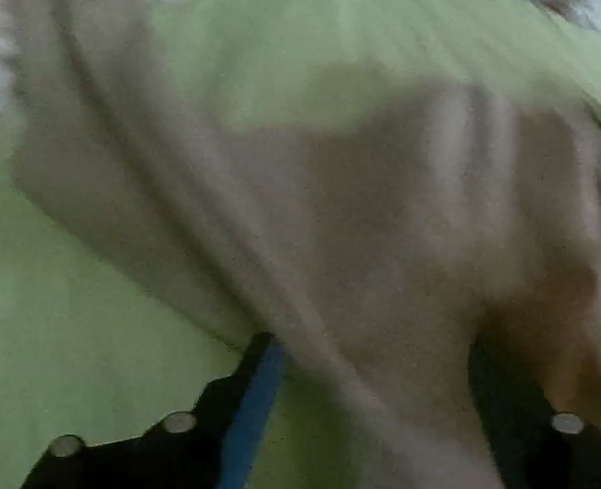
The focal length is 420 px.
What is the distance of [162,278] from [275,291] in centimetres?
5.4

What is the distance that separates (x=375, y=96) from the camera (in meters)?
0.248

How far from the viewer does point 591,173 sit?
0.701ft

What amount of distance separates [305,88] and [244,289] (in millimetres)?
142

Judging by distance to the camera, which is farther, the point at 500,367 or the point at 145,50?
the point at 145,50

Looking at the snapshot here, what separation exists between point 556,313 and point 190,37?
28.0 centimetres

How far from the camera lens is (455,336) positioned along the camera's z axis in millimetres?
169

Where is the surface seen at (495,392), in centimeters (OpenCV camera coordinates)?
(4.4, 3.5, 8.6)

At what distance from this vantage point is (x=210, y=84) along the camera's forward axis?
240mm

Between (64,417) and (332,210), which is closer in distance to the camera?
(64,417)

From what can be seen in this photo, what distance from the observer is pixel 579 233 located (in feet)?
0.644

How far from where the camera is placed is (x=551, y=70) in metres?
0.280

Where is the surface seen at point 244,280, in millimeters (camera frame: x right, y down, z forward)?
(-21, 13, 157)

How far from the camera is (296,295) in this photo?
171mm

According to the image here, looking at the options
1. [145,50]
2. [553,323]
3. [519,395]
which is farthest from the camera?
[145,50]

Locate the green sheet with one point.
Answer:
(12, 322)

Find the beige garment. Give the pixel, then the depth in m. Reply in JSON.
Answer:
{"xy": [383, 214], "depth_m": 0.189}

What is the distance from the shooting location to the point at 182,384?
15.9 centimetres

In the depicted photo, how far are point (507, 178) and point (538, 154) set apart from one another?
0.106 ft
